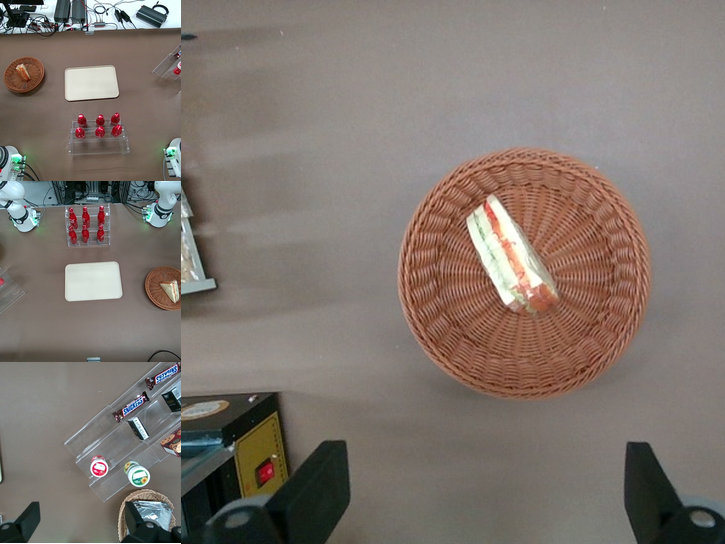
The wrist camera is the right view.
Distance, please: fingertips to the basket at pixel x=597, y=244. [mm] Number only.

444

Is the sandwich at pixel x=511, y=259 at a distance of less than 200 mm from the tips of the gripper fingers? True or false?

False

